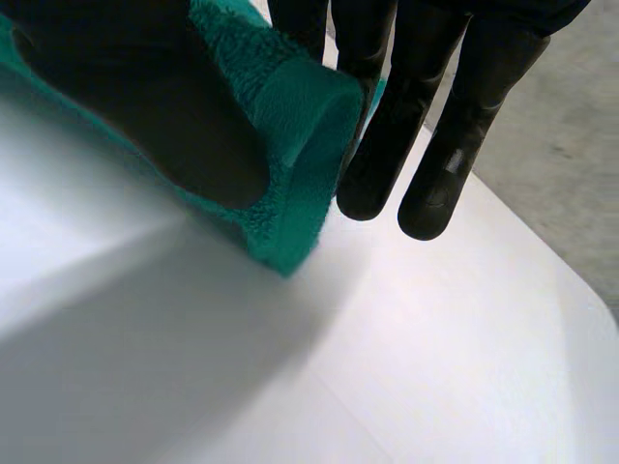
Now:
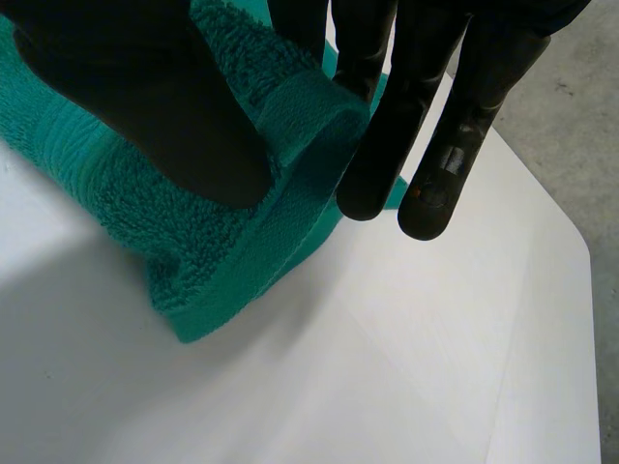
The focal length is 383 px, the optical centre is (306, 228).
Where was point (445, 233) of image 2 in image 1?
[478, 326]
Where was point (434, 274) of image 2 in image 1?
[478, 382]
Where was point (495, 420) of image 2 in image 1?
out of view
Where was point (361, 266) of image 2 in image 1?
[400, 392]
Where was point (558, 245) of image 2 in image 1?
[583, 314]
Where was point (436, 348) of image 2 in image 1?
out of view
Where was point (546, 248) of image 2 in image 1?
[575, 322]
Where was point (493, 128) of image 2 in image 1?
[493, 192]
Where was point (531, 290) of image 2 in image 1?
[575, 379]
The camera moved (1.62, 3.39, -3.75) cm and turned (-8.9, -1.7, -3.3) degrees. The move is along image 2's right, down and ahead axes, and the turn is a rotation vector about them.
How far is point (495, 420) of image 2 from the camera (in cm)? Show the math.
Match in image 1: out of view, so can't triangulate
Estimated depth: about 26.2 cm
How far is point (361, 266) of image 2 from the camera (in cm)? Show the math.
Match in image 1: (400, 392)
Lens distortion: small
Corrected for the turn = (400, 392) rotated by (8.9, 1.7, 3.3) degrees = (399, 332)
Shift in y = 332 - 266 = 66 px
Pixels from centre = 332 - 228 = 104 px
Depth = (focal length * move down - pixels from centre * move ahead) / shift = (383 * 3.39 - 104 * (-3.75)) / 66 = (1298.37 - (-390)) / 66 = 1688.37 / 66 = 25.6 cm
